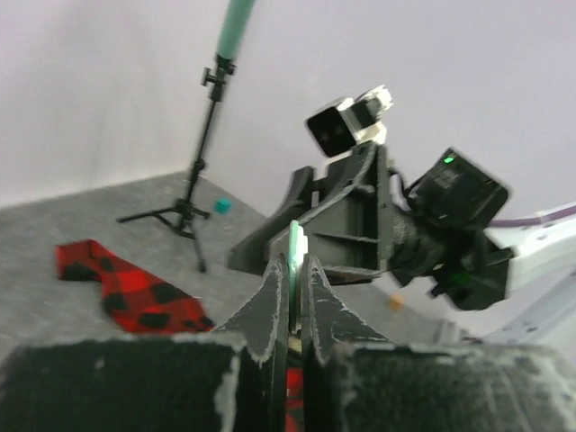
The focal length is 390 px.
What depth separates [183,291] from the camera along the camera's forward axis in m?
0.61

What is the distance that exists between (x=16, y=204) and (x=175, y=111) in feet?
1.22

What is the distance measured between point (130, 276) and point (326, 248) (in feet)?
1.43

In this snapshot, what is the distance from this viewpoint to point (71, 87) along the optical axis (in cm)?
66.1

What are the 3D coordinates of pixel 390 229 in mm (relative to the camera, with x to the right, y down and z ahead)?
(72, 10, 271)

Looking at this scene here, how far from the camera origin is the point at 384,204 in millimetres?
273

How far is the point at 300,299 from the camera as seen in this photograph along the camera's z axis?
0.330 feet

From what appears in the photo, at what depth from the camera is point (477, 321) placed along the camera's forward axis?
2.669ft

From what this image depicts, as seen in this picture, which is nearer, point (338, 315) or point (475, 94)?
point (338, 315)

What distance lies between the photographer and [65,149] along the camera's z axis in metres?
0.71

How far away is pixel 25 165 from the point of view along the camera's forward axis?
66.1cm

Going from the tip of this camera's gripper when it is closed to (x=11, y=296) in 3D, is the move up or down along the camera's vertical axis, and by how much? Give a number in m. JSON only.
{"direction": "down", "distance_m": 0.084}

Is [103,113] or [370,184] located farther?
[103,113]

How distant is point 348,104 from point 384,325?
53.8 centimetres

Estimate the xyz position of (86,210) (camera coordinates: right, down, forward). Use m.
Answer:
(-0.363, -0.011, 0.713)

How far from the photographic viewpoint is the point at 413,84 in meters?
0.76

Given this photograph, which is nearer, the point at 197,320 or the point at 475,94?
the point at 197,320

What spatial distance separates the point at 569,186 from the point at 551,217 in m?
0.37

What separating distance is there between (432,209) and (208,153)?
0.79 m

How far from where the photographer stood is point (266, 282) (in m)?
0.12

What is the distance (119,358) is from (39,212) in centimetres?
74.3

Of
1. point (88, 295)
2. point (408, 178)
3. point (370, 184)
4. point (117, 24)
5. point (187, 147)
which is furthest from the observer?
point (187, 147)

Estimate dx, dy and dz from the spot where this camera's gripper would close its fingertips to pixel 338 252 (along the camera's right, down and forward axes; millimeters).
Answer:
(30, 5, 105)

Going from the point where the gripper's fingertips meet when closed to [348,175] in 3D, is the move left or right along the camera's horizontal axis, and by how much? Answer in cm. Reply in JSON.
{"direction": "right", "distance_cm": 4.0}

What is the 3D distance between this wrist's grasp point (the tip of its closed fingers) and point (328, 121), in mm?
208

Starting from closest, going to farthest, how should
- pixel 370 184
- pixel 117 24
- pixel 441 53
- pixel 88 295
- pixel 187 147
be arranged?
pixel 370 184
pixel 88 295
pixel 117 24
pixel 441 53
pixel 187 147

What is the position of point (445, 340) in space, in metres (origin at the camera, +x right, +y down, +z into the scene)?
(0.319, 0.253, 0.775)
